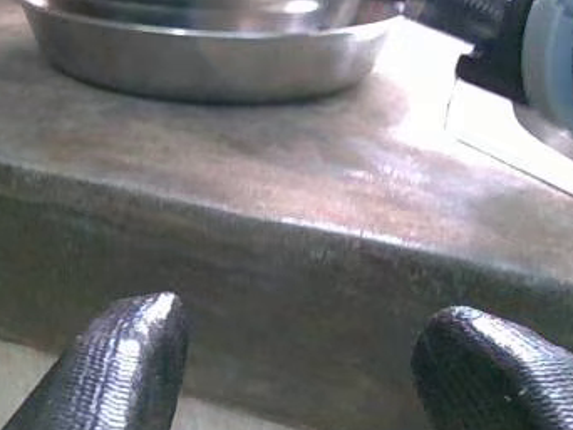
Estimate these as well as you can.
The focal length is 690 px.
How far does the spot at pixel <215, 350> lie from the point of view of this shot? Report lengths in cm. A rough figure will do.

roughly 22 cm

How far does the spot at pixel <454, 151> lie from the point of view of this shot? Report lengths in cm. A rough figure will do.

roughly 26 cm

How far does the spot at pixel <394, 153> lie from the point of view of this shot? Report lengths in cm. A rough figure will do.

roughly 25 cm

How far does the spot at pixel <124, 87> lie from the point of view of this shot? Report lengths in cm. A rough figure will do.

roughly 28 cm

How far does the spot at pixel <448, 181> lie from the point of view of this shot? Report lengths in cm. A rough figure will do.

roughly 23 cm

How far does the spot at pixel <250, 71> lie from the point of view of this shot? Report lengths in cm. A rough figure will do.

roughly 26 cm

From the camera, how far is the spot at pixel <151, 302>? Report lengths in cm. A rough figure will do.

roughly 9 cm

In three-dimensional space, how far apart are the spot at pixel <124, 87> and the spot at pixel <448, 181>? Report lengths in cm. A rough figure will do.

roughly 14 cm

